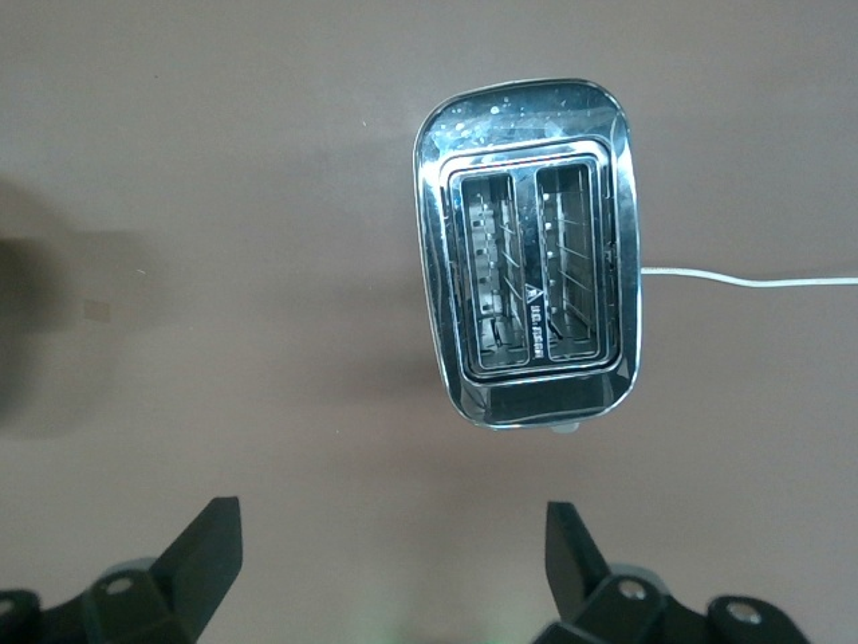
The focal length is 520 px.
How far does the toaster sit to either side of the jaws? Answer in a sentence.
Taken left-right from the claw, the toaster is located 83 millimetres to the right.
How much reach is still needed along the approach axis to get level with the toaster? Answer in a sentence.
Along the gripper's pointing direction, the toaster lies ahead of the fingertips by 219 millimetres.
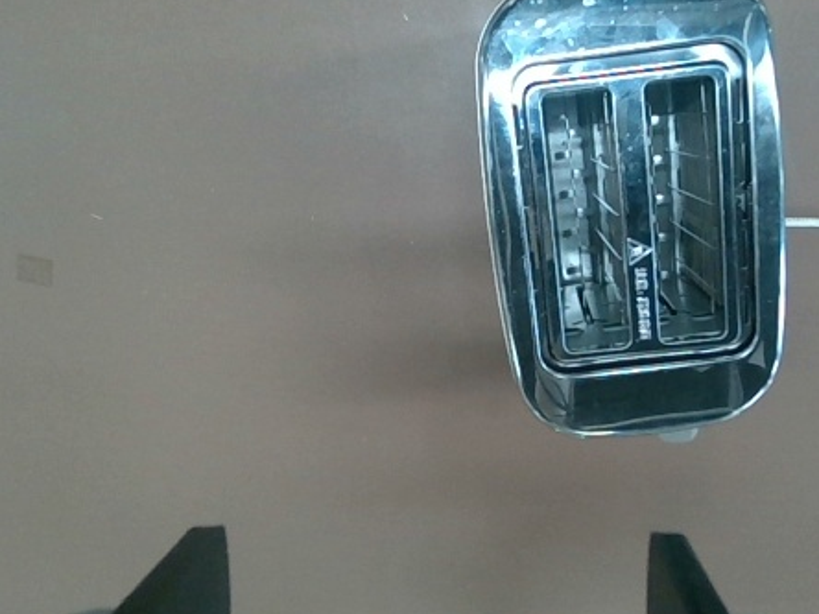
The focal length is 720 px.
How far does the toaster at [635, 266] sit to either side of the jaws? Answer in a sentence.
Taken left-right from the claw, the toaster at [635, 266] is located 90 millimetres to the right.
How much reach is still needed along the approach axis to get level with the toaster at [635, 266]? Answer in a sentence.
Along the gripper's pointing direction, the toaster at [635, 266] lies ahead of the fingertips by 223 millimetres.
